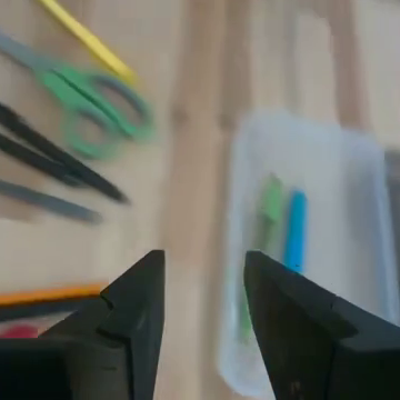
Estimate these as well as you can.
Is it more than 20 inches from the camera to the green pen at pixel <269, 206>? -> No.
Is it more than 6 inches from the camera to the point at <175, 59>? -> Yes.
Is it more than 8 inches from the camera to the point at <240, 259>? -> Yes.
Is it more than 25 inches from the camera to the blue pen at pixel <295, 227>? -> No.
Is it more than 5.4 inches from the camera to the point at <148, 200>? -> Yes.
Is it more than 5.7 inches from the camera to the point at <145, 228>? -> Yes.
